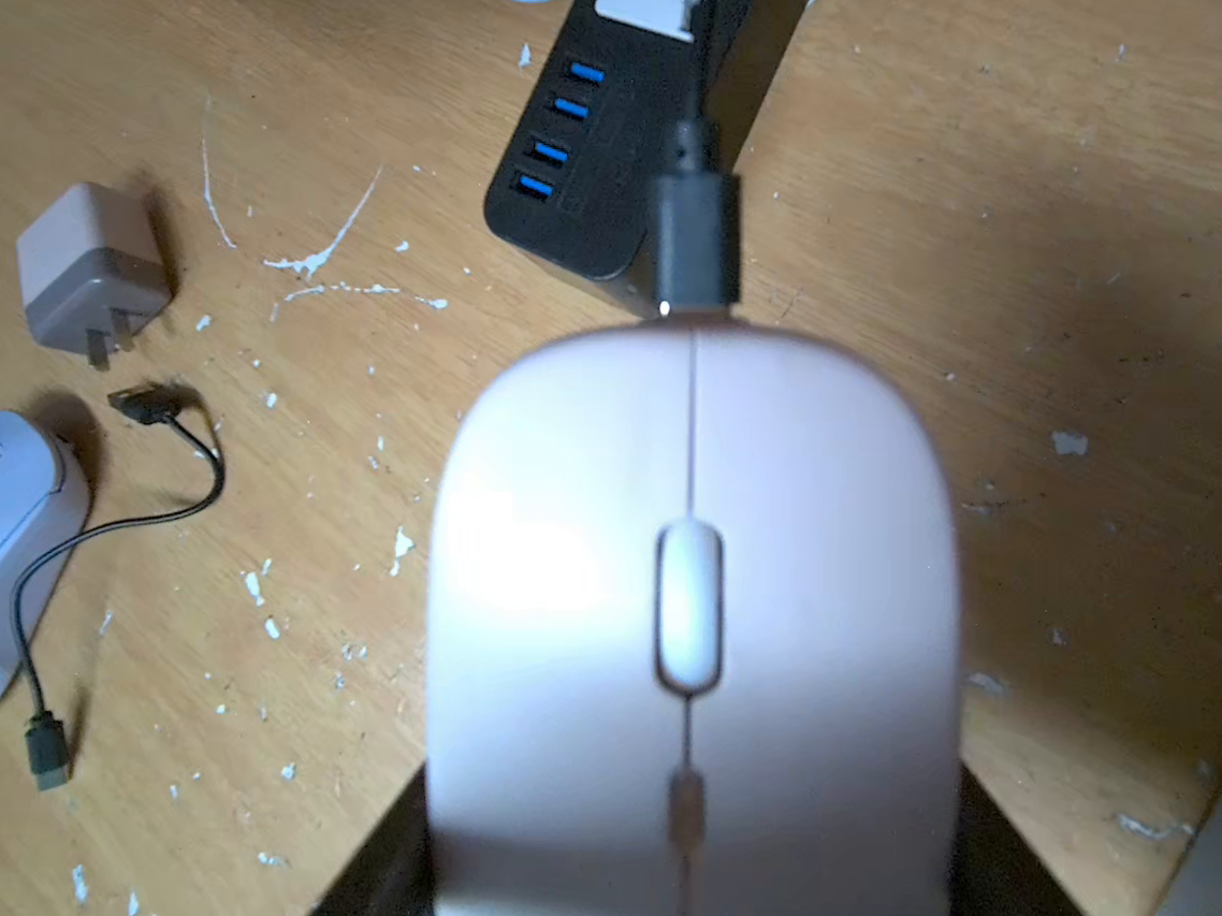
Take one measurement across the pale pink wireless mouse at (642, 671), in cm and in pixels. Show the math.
Actual size ≈ 5.1 cm
Edges: (427, 671), (958, 671)
Size in pixels = 958 - 427 = 531 px
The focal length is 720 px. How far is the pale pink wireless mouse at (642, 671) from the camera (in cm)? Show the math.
Depth = focal length · actual size / size in pixels = 720 · 5.1 / 531 = 6.9 cm
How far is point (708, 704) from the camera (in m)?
0.068
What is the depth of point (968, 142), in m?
0.182
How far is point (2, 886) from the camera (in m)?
0.249
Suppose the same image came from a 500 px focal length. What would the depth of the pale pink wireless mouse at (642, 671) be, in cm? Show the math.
Depth = focal length · actual size / size in pixels = 500 · 5.1 / 531 = 4.8 cm
